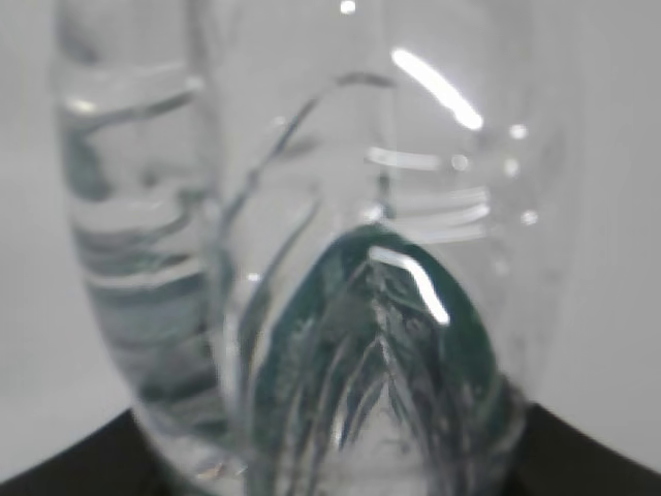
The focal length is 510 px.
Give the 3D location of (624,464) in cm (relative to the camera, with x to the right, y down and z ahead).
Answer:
(3.7, 3.0, 6.4)

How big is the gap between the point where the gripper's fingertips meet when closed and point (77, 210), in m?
0.219

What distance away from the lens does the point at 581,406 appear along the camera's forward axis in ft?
1.080

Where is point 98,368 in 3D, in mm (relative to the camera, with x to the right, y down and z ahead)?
(-148, 88, 323)

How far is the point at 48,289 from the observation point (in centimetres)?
28.1

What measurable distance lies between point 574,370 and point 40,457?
31.9 cm

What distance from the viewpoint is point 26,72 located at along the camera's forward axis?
0.260m

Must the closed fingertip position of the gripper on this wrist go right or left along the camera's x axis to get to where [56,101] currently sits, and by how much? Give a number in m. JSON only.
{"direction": "left", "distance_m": 0.149}

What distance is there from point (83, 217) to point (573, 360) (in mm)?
308

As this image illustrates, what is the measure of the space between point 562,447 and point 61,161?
0.945 ft

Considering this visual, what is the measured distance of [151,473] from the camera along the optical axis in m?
0.063

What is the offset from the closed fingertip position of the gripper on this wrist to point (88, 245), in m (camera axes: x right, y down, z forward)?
(-0.134, -0.016, 0.162)

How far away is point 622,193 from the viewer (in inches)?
12.82

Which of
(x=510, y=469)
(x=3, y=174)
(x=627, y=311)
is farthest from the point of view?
(x=627, y=311)

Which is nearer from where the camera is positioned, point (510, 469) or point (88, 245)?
point (510, 469)

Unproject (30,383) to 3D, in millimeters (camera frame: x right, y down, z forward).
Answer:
(-161, 82, 272)

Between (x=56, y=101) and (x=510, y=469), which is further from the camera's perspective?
(x=56, y=101)

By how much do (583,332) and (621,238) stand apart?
0.064 m

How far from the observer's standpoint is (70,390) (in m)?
0.301

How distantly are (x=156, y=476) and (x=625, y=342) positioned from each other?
1.096 feet

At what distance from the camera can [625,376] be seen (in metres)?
0.322

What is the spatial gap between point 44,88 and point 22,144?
3.4 centimetres

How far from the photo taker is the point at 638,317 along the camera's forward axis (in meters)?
0.322

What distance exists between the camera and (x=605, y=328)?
324mm

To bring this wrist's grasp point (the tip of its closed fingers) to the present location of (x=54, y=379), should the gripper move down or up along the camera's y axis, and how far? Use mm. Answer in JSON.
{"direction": "down", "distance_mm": 59}

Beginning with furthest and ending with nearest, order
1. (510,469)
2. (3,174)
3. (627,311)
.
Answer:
1. (627,311)
2. (3,174)
3. (510,469)
